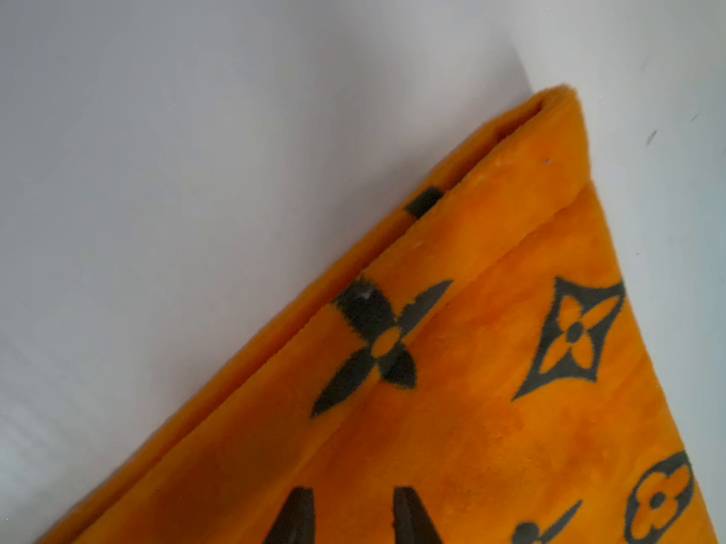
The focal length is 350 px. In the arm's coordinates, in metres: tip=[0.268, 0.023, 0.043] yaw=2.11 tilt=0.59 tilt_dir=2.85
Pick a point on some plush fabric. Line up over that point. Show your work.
Plush fabric: pixel (487, 432)
Where the gripper would land: (328, 460)
Gap right in the image ≈ 0.065 m
Gap up in the image ≈ 0.000 m
Image right, in the arm's axes = (cos(yaw), sin(yaw)) = (cos(2.11), sin(2.11)) = (-0.513, 0.858)
Image up, in the arm's axes = (-sin(yaw), cos(yaw)) = (-0.858, -0.513)
Move = gap right × image right + gap up × image up = 0.065 × (-0.513, 0.858) + 0.000 × (-0.858, -0.513) = (-0.033, 0.056) m
Target = tip + move = (0.268, 0.023) + (-0.033, 0.056) = (0.235, 0.079) m
Length of the move = √((-0.033)² + 0.056²) = 0.065 m
Lined up before moving (within 0.02 m)? 0.065 ≥ 0.02, so no
